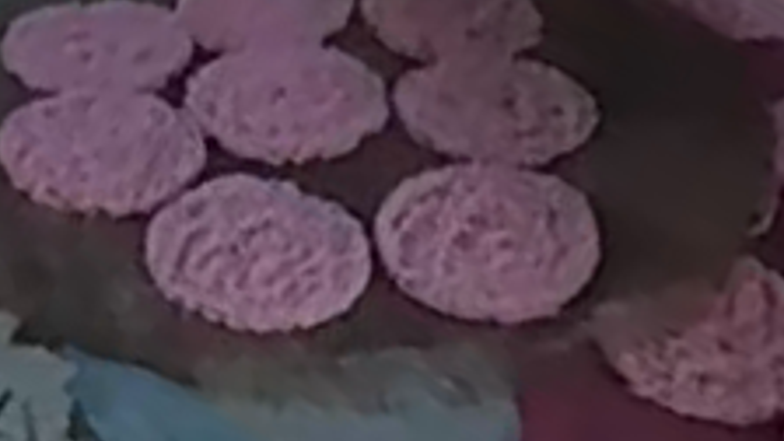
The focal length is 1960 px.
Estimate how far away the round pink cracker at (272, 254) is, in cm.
72.2
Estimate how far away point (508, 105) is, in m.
0.793
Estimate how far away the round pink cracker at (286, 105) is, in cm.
80.8
